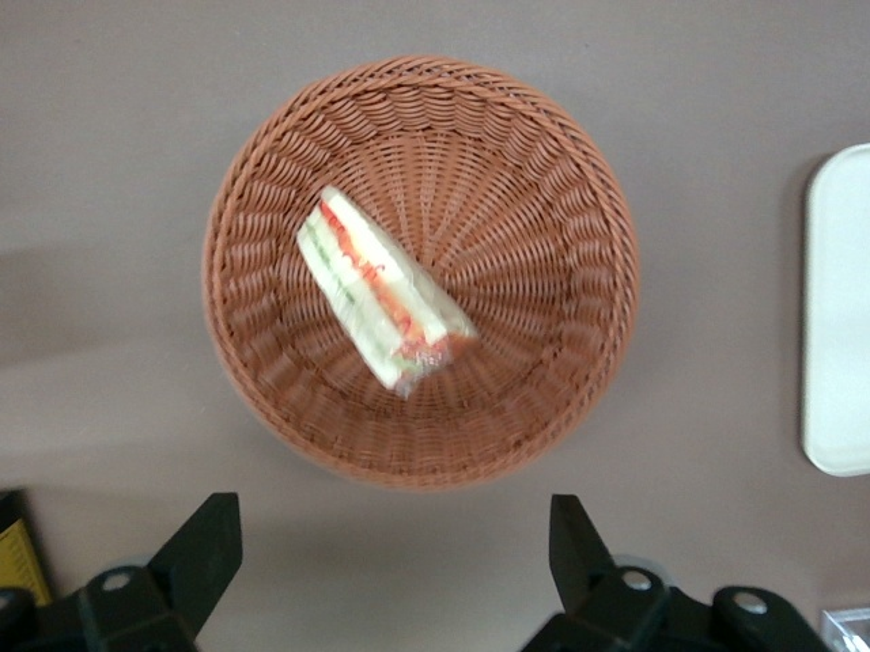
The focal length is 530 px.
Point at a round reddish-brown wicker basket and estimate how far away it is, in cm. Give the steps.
Location: (466, 163)
Opposite edges: (268, 120), (574, 425)
Size in pixels = √((574 - 268)² + (425 - 120)²) = 432 px
Real size ≈ 28.6 cm
Distance = focal length × real size / size in pixels = 530 × 28.6 / 432 = 35.1 cm
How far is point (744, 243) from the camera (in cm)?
40.3
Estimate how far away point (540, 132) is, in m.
0.334
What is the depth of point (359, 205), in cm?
37.5
